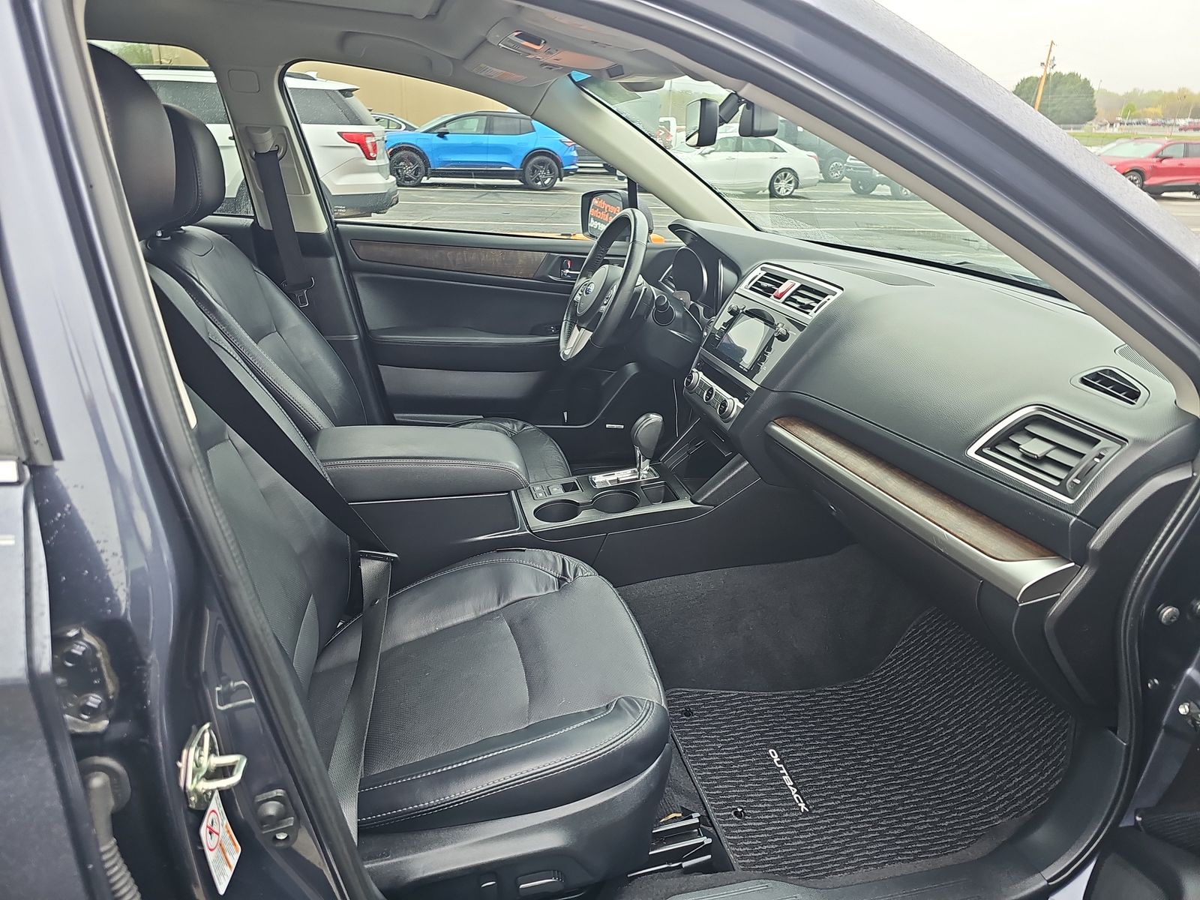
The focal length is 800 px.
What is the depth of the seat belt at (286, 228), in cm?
188.4
